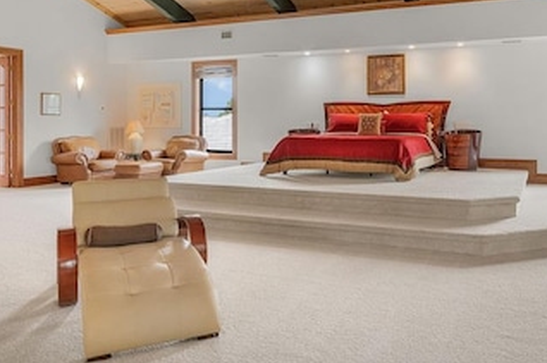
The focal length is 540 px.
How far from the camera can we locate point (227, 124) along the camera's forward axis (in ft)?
34.1

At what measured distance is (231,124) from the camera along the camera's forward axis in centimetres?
1030

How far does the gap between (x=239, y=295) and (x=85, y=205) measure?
1158 millimetres

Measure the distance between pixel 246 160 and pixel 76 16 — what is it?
4081mm

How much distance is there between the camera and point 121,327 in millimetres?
2794

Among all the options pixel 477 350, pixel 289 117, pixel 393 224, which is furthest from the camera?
pixel 289 117

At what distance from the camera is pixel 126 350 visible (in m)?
2.84

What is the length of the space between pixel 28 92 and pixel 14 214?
10.8ft

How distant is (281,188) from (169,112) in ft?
18.1

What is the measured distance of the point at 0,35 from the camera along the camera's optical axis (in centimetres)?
894

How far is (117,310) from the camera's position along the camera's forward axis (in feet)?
9.24

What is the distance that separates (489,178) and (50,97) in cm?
744

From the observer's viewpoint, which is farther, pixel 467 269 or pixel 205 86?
pixel 205 86

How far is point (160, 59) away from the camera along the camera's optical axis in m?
10.2

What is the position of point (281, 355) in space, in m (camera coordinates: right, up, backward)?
(0.05, -0.83, -2.73)

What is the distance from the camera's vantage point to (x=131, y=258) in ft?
10.6

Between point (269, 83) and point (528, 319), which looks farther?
point (269, 83)

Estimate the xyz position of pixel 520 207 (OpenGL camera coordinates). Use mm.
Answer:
(2576, -263, -5477)

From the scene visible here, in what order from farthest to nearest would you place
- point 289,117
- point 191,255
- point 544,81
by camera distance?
point 289,117, point 544,81, point 191,255

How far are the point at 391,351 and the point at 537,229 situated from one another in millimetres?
2385

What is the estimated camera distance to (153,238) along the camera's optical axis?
3497 millimetres

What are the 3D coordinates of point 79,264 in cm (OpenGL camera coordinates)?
(-109, -46, -327)

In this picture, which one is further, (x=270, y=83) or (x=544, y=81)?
(x=270, y=83)
